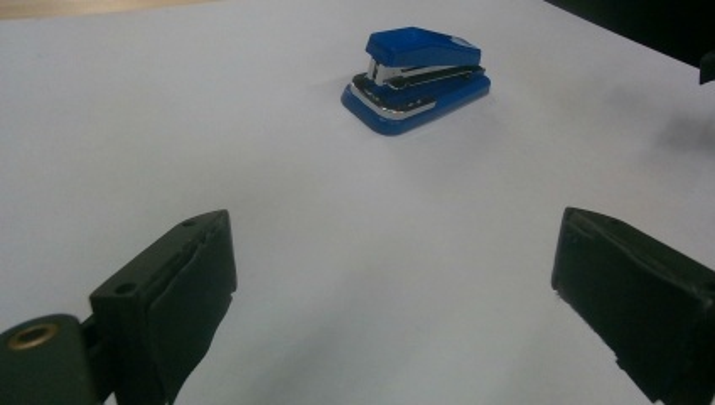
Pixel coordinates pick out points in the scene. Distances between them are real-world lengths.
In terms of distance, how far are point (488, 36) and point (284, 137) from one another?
0.30m

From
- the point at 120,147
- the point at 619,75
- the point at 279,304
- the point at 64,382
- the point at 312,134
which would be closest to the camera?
the point at 64,382

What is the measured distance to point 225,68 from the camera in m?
0.28

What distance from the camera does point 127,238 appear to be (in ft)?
0.55

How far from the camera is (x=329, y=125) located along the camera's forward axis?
25.1 centimetres

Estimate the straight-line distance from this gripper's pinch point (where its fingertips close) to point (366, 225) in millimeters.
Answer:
86

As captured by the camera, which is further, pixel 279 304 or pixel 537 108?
pixel 537 108

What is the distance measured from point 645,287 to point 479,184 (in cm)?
17.6

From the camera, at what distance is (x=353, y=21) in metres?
0.38

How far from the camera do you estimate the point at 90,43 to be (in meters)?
0.27

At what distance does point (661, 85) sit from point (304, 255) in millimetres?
469

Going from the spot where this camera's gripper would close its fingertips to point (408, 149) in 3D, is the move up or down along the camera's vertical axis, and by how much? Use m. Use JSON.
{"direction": "up", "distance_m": 0.044}

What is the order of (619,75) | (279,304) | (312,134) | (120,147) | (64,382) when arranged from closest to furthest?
(64,382) → (279,304) → (120,147) → (312,134) → (619,75)

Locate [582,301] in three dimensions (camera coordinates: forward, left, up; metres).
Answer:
(0.081, -0.050, -0.022)

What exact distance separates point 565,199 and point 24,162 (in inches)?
12.49

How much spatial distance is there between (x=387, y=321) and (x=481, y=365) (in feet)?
0.15

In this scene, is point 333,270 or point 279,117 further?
point 279,117

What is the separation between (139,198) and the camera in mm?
185

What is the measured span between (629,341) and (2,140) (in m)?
0.28

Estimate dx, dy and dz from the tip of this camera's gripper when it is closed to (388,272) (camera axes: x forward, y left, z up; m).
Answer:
(0.068, -0.006, -0.027)

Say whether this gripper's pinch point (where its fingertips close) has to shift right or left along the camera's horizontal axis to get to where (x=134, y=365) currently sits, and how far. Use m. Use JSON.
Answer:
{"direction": "left", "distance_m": 0.047}

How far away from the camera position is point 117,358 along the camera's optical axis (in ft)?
0.20

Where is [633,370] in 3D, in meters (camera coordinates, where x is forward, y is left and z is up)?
(0.070, -0.053, -0.032)

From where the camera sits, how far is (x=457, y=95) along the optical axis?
0.29m

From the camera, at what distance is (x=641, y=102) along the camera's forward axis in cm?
37.3

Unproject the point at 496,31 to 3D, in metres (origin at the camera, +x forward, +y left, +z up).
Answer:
(0.429, -0.164, 0.202)
